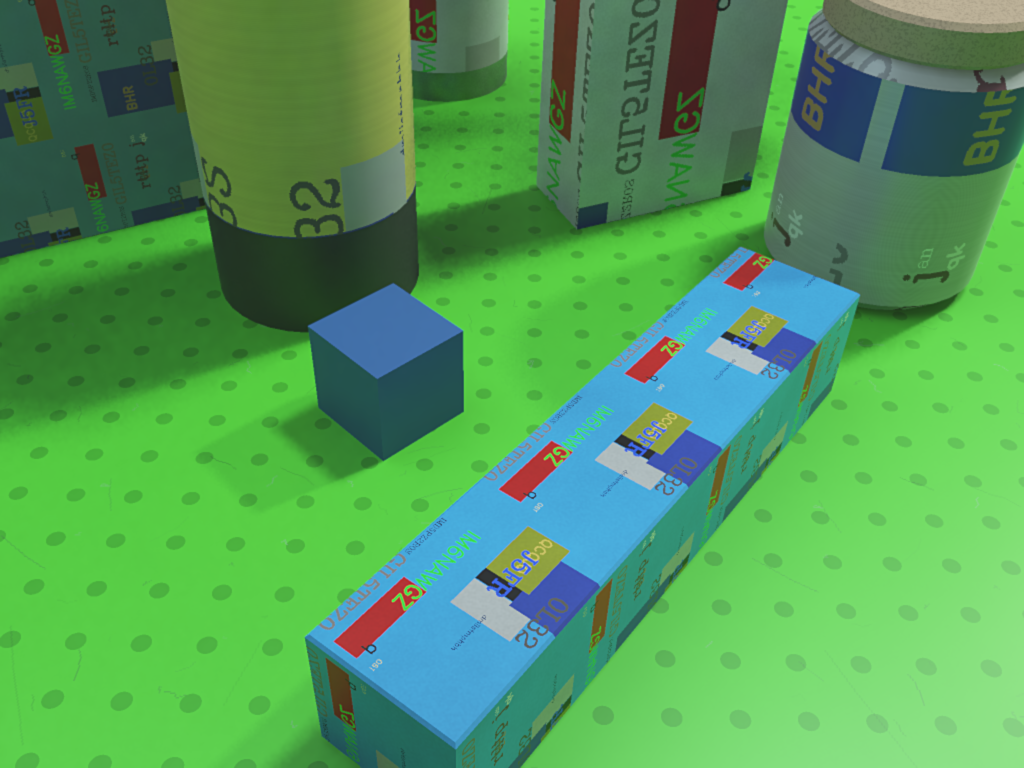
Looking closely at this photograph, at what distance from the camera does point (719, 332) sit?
12.28 inches

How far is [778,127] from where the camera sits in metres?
0.506

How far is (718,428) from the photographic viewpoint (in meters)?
0.280

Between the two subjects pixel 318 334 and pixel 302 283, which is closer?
pixel 318 334

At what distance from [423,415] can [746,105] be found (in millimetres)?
202

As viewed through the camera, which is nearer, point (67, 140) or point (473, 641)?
point (473, 641)

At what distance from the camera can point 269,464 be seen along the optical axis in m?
0.324

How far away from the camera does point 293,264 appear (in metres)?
0.355

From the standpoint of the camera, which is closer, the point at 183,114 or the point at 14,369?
the point at 14,369

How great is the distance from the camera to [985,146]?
0.345 m

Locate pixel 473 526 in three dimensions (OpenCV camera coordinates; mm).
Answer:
(-9, 34, 251)

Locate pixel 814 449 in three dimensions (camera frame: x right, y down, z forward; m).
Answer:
(0.098, 0.021, 0.335)

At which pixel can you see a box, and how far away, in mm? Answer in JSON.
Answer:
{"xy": [577, 529], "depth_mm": 251}

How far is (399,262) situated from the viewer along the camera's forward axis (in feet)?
1.236

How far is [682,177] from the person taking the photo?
0.437 meters

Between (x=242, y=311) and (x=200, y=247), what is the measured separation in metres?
0.052

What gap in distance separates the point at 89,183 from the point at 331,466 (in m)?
0.169

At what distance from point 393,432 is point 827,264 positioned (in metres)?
0.176
